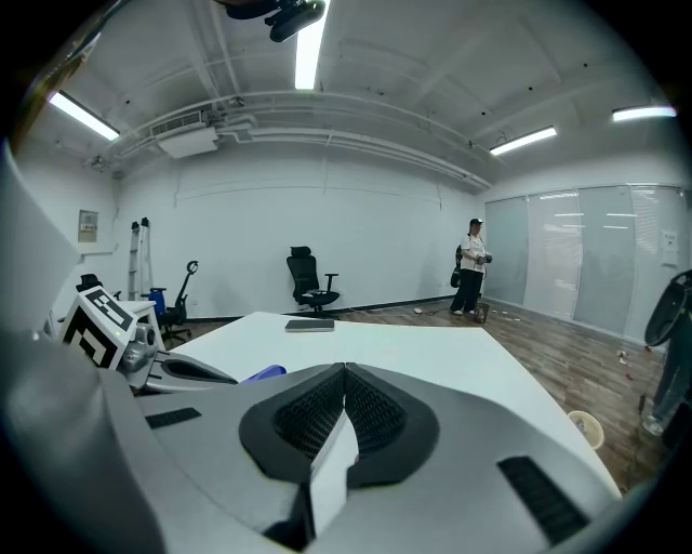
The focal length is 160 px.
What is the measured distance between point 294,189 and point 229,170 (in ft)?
3.69

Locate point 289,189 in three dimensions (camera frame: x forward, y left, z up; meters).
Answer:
(2.246, 0.894, 1.428)

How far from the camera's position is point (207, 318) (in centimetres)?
216.0

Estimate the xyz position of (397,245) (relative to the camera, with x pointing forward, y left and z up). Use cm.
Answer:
(287.3, -92.0, 68.0)

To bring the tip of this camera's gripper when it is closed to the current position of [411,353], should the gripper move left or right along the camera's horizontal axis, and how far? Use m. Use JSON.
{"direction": "right", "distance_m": 0.176}

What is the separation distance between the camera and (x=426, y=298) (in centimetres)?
326.0

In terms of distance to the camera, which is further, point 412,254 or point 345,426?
point 412,254

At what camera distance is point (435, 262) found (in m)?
3.16

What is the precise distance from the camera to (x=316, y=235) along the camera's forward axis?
247.6cm

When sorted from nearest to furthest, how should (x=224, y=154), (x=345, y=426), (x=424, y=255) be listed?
(x=345, y=426)
(x=224, y=154)
(x=424, y=255)

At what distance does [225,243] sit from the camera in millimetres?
2108

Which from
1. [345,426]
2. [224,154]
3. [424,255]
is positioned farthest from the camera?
[424,255]

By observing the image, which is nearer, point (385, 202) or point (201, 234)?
point (201, 234)

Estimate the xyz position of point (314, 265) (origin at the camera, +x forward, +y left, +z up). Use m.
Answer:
(2.497, 0.514, 0.257)

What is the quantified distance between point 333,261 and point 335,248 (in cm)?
21.3

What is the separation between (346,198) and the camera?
2.50 m

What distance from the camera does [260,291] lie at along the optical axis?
7.763 feet

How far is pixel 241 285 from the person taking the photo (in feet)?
7.45

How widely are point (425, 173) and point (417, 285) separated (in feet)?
7.68

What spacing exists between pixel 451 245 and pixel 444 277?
0.74m

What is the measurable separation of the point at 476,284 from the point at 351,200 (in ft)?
8.26

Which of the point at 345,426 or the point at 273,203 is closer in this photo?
the point at 345,426

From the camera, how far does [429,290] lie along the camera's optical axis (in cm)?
325.1

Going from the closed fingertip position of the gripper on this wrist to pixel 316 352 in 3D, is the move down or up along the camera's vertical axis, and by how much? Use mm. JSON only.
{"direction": "down", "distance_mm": 132}

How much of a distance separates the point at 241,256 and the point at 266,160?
61.90 inches

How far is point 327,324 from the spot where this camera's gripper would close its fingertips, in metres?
0.46

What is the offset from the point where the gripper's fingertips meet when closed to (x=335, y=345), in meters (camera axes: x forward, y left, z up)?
(0.333, 0.025, -0.125)
